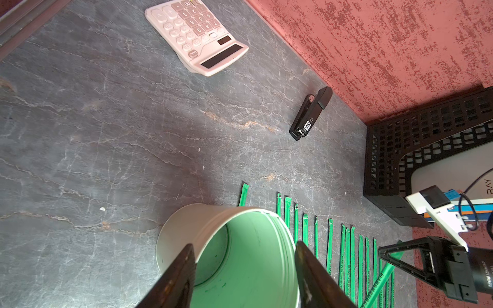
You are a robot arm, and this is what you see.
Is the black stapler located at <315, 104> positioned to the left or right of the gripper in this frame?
right
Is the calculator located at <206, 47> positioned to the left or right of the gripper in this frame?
left
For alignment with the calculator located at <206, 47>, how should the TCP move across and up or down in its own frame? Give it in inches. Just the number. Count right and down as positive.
-2.6, -4.1
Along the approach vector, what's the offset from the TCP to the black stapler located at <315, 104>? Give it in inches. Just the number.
13.9
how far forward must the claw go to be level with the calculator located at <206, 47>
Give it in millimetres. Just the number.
286
